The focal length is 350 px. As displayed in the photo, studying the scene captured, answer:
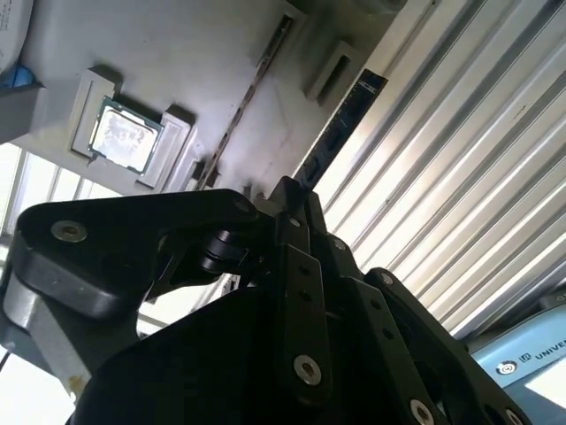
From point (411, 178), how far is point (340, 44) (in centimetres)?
11.2

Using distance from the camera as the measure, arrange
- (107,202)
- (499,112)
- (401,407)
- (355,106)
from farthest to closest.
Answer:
(499,112) → (355,106) → (107,202) → (401,407)

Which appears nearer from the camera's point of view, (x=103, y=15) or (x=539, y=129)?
(x=103, y=15)

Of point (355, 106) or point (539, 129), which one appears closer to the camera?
point (355, 106)

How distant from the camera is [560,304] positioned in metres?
0.282

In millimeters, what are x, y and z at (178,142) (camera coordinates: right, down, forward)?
(-65, -43, 217)

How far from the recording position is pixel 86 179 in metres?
0.235

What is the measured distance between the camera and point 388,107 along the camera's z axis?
0.735 ft

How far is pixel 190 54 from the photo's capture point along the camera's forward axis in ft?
0.655

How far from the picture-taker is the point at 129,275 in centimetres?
7.1

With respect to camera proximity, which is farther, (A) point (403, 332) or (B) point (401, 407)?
(A) point (403, 332)

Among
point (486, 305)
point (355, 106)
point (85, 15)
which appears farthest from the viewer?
point (486, 305)

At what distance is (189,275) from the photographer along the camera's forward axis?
0.102 meters

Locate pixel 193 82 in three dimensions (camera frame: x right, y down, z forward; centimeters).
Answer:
(-5.3, -7.7, 20.7)

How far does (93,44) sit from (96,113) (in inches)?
1.49

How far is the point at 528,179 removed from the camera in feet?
0.821

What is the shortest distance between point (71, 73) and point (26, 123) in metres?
0.042

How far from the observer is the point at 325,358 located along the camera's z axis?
0.220 ft

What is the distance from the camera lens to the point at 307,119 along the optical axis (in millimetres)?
220

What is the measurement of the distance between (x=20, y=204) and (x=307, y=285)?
25.9cm

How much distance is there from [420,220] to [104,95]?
0.753ft

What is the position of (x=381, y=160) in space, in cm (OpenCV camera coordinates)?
(6.9, -3.5, 24.1)

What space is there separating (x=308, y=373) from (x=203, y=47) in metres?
0.190
